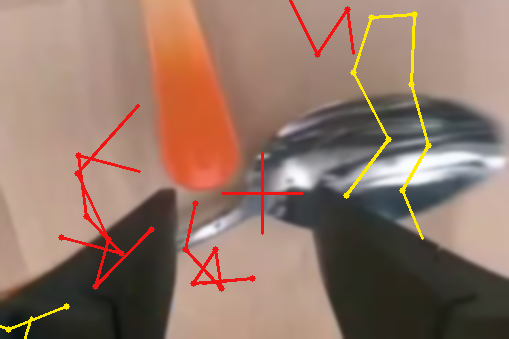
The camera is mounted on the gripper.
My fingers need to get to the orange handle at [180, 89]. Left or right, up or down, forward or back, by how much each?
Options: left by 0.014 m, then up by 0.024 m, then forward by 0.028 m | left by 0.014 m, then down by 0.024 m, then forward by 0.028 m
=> left by 0.014 m, then up by 0.024 m, then forward by 0.028 m
